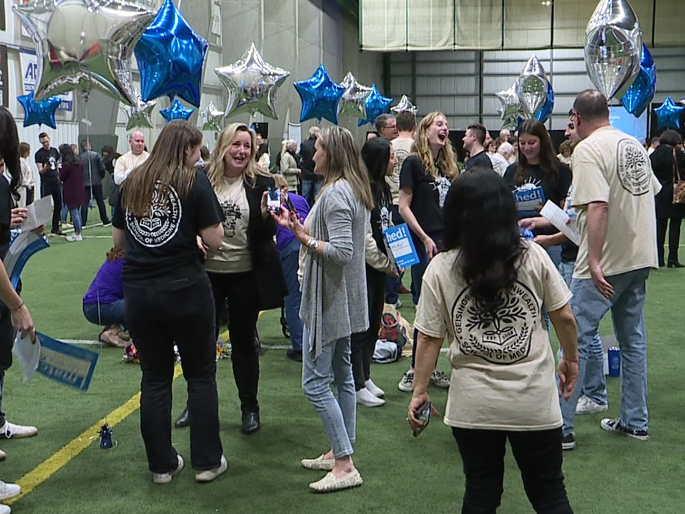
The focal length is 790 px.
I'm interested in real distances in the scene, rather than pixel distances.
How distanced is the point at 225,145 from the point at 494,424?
2.37 metres

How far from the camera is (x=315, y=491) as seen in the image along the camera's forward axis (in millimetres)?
3736

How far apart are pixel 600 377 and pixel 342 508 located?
2.12m

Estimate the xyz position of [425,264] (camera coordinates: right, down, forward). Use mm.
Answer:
(583, 55, 5565)

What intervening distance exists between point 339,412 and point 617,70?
17.4 feet

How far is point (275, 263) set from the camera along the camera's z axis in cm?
434

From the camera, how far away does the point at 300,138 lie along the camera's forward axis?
21.3 m

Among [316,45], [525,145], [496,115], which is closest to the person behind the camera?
[525,145]

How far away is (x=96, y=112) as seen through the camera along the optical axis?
17525 mm

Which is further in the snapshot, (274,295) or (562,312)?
(274,295)

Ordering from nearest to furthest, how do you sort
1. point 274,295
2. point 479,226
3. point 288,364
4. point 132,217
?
1. point 479,226
2. point 132,217
3. point 274,295
4. point 288,364

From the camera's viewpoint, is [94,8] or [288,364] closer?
[94,8]

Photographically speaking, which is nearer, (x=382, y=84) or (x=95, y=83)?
(x=95, y=83)

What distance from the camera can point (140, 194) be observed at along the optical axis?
138 inches

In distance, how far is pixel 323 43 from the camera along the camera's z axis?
81.8 ft

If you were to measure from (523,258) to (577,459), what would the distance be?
6.79ft

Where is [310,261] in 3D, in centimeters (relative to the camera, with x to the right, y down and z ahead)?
(-15, 2, 371)

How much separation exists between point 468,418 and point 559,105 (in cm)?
3186

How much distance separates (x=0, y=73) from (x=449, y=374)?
14.8 metres

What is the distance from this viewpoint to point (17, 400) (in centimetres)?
511

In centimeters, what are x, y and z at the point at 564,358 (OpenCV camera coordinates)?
(79, 36, 284)

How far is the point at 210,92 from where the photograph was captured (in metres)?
21.2

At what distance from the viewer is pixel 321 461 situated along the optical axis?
4.03 metres
